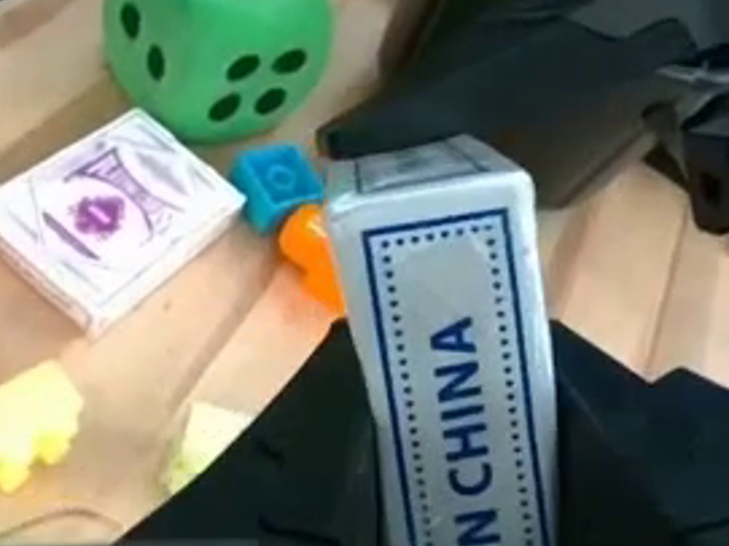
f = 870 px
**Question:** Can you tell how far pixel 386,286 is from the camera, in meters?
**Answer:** 0.079

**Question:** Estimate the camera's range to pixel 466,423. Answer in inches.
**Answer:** 3.2

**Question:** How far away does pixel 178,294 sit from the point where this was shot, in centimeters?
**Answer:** 36.8

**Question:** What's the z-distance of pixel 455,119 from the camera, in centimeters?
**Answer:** 11.6

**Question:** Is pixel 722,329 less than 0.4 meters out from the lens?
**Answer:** Nope

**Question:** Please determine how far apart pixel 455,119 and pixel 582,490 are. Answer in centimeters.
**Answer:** 5.5

